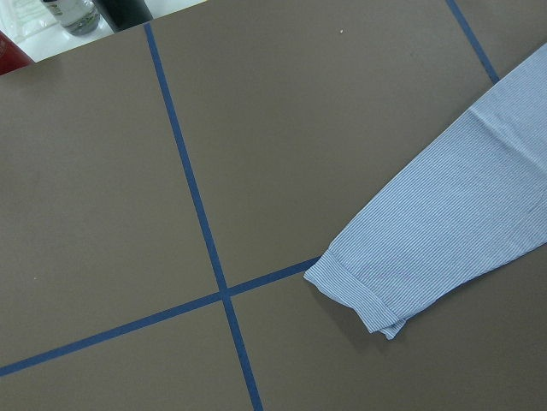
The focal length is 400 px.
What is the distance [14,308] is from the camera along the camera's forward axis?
48.3 cm

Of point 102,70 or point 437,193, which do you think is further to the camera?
point 102,70

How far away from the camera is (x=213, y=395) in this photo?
1.432 feet

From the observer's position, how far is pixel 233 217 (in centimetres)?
48.5

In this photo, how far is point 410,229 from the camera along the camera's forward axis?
0.457 metres

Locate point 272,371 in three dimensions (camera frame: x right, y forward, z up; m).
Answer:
(-0.002, 0.436, -0.179)

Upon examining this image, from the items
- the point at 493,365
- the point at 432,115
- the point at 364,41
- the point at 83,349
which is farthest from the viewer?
the point at 364,41

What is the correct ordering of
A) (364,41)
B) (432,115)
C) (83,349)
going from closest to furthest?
1. (83,349)
2. (432,115)
3. (364,41)

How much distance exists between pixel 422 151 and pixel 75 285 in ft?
1.479

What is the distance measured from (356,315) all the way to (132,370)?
262 mm

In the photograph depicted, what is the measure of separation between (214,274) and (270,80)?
0.262 m

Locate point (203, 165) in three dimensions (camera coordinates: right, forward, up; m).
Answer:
(-0.089, 0.506, 0.054)

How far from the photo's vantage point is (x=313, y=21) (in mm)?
544

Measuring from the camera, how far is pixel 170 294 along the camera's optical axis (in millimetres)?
469

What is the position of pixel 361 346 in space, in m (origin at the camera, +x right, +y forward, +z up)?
(0.095, 0.434, -0.151)

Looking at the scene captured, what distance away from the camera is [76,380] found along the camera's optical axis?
1.491ft

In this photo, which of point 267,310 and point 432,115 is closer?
point 267,310

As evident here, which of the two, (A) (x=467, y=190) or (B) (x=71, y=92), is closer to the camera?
(A) (x=467, y=190)

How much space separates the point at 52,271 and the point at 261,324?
0.879 feet

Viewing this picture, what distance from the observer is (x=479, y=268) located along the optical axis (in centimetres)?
43.8

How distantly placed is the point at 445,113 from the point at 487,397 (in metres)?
0.324

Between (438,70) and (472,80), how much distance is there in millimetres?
43

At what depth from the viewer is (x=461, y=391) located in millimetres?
413
